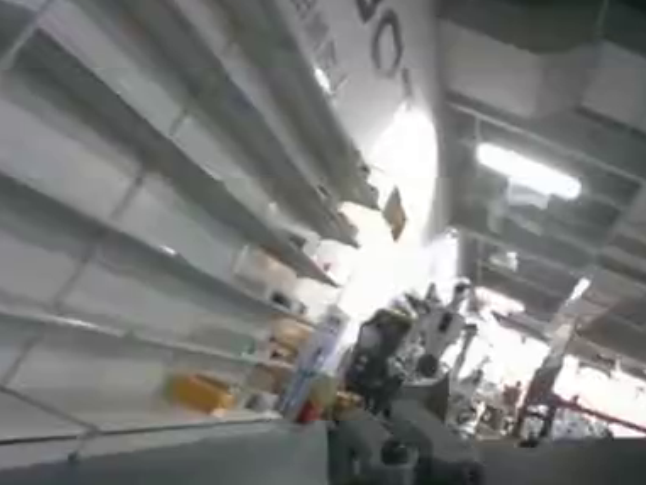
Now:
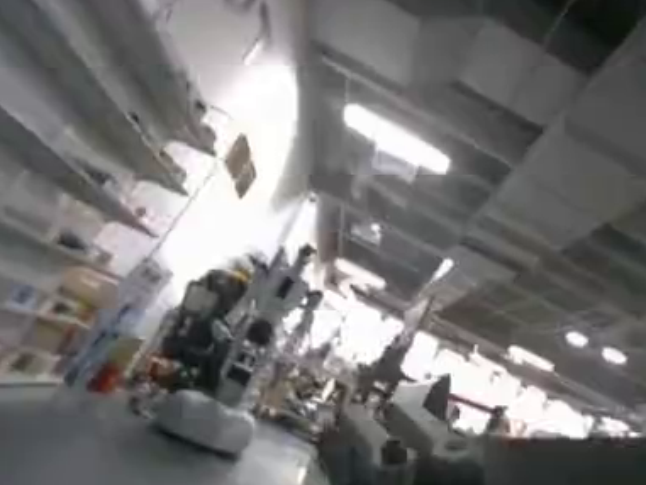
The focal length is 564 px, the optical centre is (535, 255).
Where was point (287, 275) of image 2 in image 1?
[446, 311]
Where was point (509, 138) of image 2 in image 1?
[637, 155]
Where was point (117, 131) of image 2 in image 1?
[308, 202]
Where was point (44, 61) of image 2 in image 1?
[257, 154]
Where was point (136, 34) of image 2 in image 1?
[318, 118]
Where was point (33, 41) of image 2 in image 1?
[250, 140]
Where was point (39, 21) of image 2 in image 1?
[256, 124]
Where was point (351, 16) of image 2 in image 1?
[480, 64]
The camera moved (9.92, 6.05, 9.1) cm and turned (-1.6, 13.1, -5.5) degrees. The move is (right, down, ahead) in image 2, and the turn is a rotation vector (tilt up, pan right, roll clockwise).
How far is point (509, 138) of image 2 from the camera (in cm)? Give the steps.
Same point in image 1: (637, 155)
Lens distortion: small
With the camera's turn undone = (637, 155) rotated by (1.6, -13.1, 5.5) degrees = (517, 144)
Parallax in x = 517 − 509 = 8 px, too small to triangulate
Depth by eye ≈ 602.2 cm
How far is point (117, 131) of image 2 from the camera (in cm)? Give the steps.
Same point in image 1: (308, 202)
Lens distortion: too large to triangulate
Depth by eye ≈ 274.3 cm
